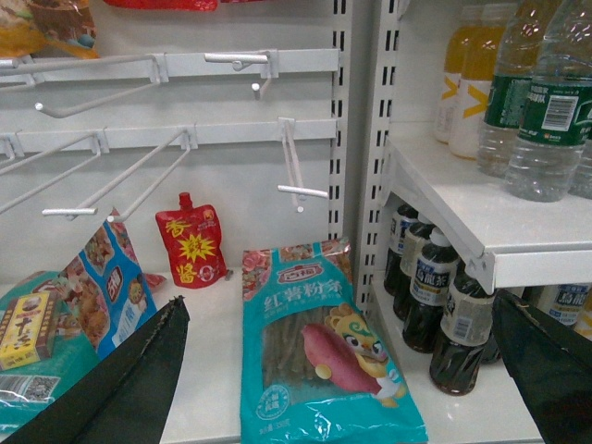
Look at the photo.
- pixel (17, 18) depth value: 451 millimeters
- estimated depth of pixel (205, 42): 516 millimeters
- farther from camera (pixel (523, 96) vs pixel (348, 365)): pixel (348, 365)
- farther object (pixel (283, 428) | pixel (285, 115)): pixel (285, 115)
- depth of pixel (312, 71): 560 millimeters
